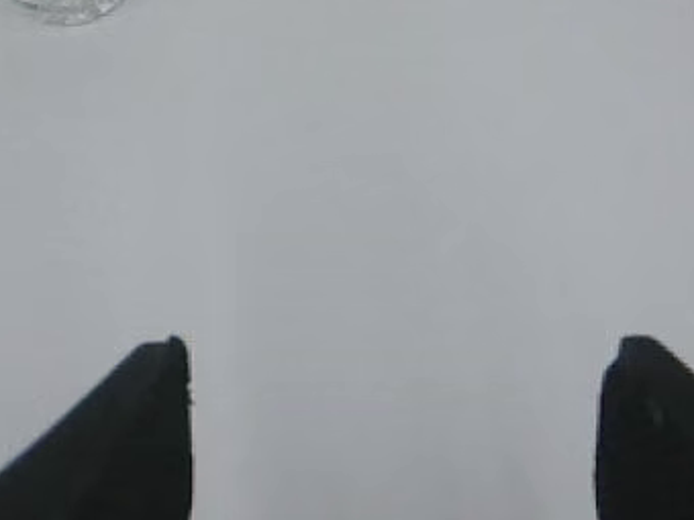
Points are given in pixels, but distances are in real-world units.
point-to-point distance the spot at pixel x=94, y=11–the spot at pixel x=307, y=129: 11 cm
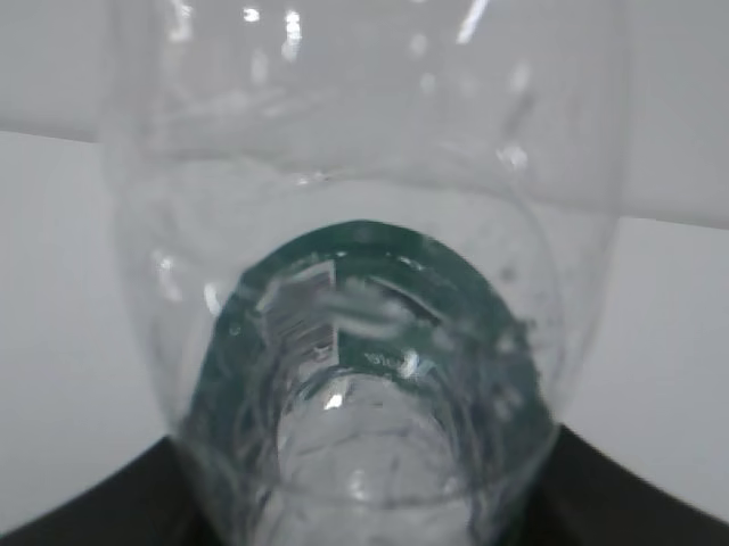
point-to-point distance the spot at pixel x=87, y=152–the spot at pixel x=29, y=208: 9 cm
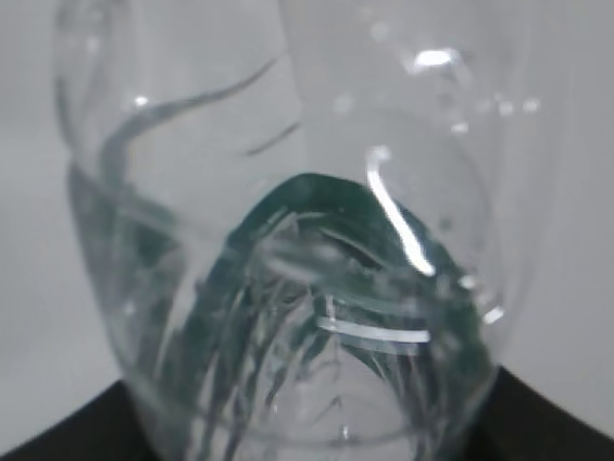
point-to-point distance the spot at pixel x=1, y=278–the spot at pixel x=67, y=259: 4 cm
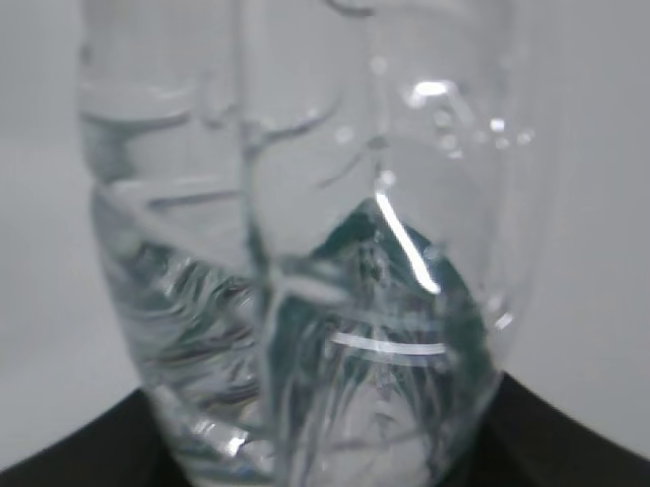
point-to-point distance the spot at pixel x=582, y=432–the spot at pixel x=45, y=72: 26 cm
